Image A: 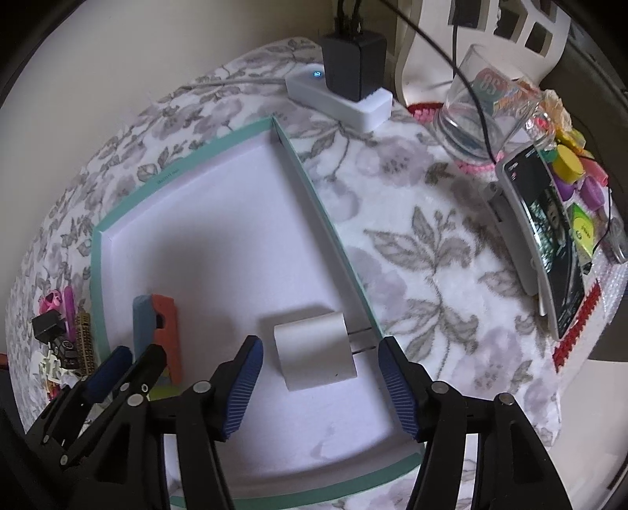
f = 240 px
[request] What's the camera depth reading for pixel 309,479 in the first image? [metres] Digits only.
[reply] 0.134
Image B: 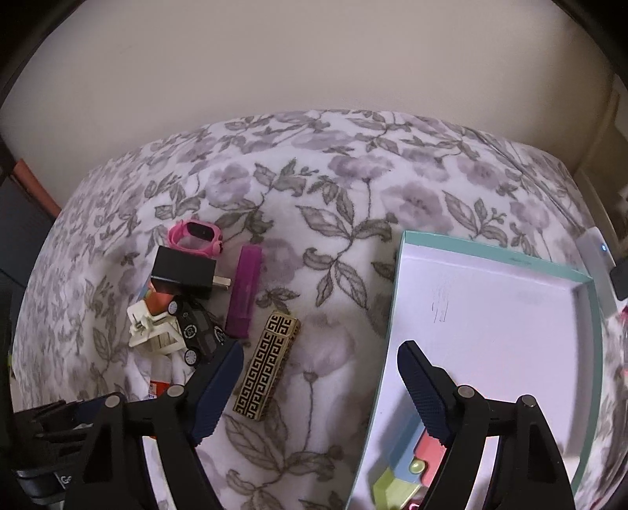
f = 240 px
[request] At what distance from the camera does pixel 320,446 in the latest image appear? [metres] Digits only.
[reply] 0.137
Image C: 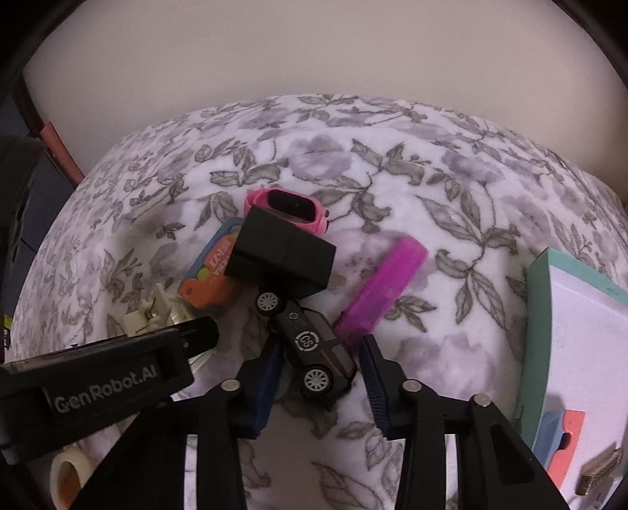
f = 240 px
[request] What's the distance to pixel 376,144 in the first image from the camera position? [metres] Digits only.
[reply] 0.193
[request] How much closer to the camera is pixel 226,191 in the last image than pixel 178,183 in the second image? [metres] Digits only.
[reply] 0.065
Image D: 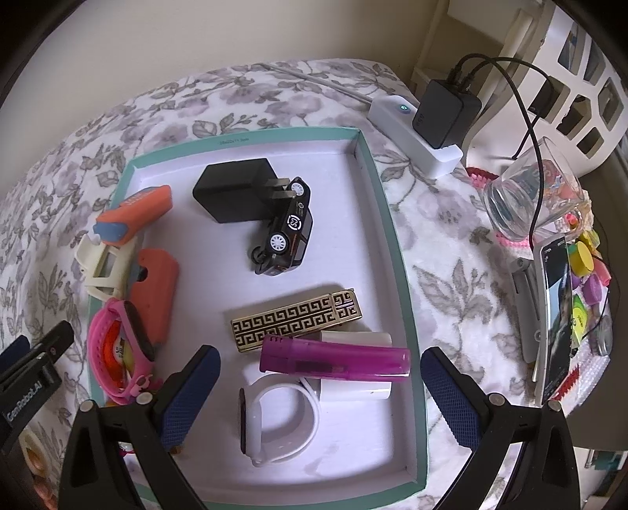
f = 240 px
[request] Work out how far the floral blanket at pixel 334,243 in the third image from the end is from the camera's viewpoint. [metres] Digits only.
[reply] 0.205
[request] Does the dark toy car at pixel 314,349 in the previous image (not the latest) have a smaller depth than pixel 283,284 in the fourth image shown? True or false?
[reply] True.
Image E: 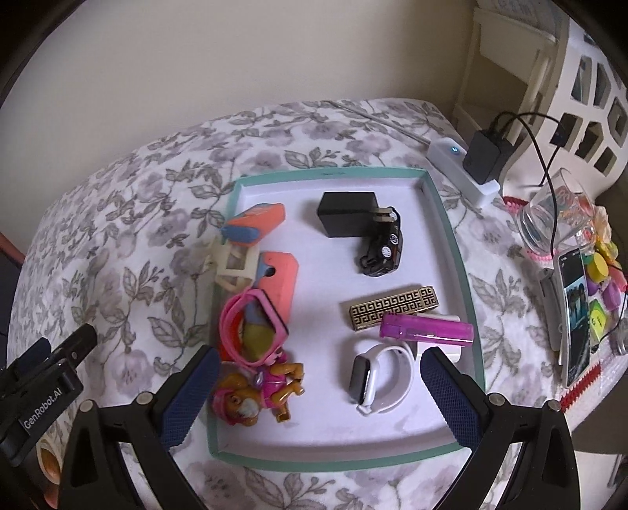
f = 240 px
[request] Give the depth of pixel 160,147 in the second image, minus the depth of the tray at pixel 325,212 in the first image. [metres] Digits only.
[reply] 0.216
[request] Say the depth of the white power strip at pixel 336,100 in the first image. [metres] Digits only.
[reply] 0.181
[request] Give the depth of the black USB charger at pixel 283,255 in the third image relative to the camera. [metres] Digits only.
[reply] 0.112
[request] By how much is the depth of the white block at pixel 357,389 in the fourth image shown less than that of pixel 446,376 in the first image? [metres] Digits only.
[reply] 0.023
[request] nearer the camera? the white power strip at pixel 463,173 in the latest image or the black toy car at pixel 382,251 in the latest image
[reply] black toy car
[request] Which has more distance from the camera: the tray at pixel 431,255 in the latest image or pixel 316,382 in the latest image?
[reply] tray at pixel 431,255 in the latest image
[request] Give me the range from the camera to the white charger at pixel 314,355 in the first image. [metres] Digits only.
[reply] 0.131
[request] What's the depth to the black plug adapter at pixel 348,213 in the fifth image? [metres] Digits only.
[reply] 0.206
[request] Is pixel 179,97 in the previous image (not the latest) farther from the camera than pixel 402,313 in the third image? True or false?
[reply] True.
